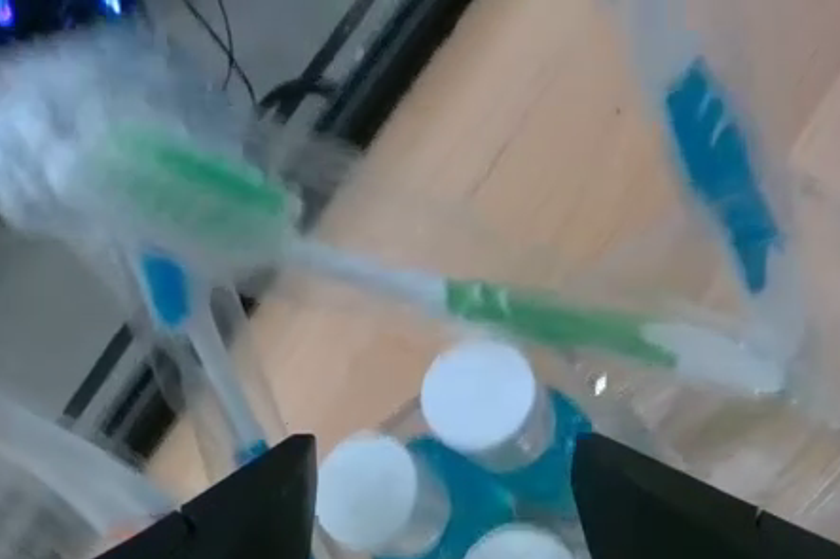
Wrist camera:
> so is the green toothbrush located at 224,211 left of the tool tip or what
yes
